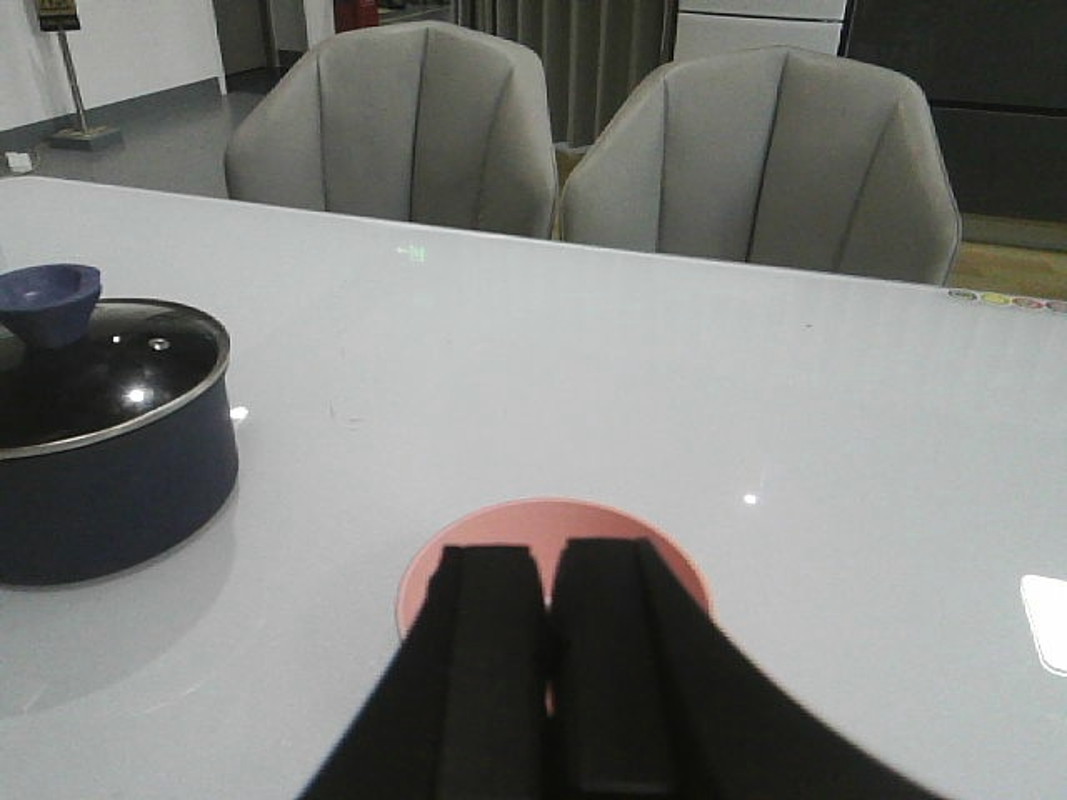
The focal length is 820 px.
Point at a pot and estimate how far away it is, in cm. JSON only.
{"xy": [117, 429], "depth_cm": 39.7}
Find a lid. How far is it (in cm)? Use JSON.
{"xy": [84, 384], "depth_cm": 42.2}
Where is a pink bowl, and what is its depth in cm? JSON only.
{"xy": [539, 524], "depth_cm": 40.7}
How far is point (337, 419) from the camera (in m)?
0.58
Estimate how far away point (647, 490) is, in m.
0.51
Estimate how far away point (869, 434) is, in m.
0.58
